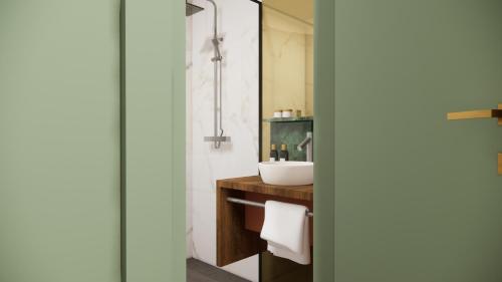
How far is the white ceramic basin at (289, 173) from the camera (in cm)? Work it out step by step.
Opposite edges: (259, 173), (313, 173)
Physical span ≈ 31.9 cm
Span in the image = 313 - 259 = 54 px
Focal length ≈ 330 px
Depth = focal length × physical span / span in the image = 330 × 31.9 / 54 = 194.9 cm
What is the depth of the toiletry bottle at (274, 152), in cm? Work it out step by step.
Opposite edges: (274, 143), (274, 160)
Physical span ≈ 12.5 cm
Span in the image = 160 - 143 = 17 px
Depth = focal length × physical span / span in the image = 330 × 12.5 / 17 = 242.6 cm
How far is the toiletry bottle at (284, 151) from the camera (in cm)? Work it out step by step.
Opposite edges: (283, 143), (283, 160)
Physical span ≈ 12.4 cm
Span in the image = 160 - 143 = 17 px
Depth = focal length × physical span / span in the image = 330 × 12.4 / 17 = 240.7 cm
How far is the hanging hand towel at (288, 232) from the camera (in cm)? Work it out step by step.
Opposite edges: (285, 202), (285, 258)
Physical span ≈ 31.9 cm
Span in the image = 258 - 202 = 56 px
Depth = focal length × physical span / span in the image = 330 × 31.9 / 56 = 188.0 cm
